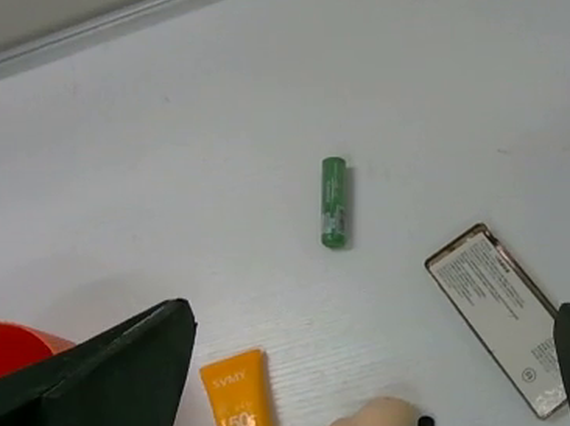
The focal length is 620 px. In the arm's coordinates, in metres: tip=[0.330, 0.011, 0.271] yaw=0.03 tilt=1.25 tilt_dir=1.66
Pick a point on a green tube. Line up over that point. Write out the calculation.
Green tube: pixel (335, 168)
Where the gripper would land: (461, 419)
Gap right in the picture ≈ -0.083 m
Gap up in the picture ≈ 0.182 m
Picture right, in the arm's axes = (cos(yaw), sin(yaw)) = (cos(0.03), sin(0.03)) = (1.000, 0.030)
Picture up, in the arm's axes = (-sin(yaw), cos(yaw)) = (-0.030, 1.000)
Move = gap right × picture right + gap up × picture up = -0.083 × (1.000, 0.030) + 0.182 × (-0.030, 1.000) = (-0.088, 0.180) m
Goal = tip + move = (0.330, 0.011) + (-0.088, 0.180) = (0.242, 0.191) m
Length of the move = √((-0.088)² + 0.180²) = 0.200 m
Lined up already (within 0.02 m)? 0.200 ≥ 0.02, so no
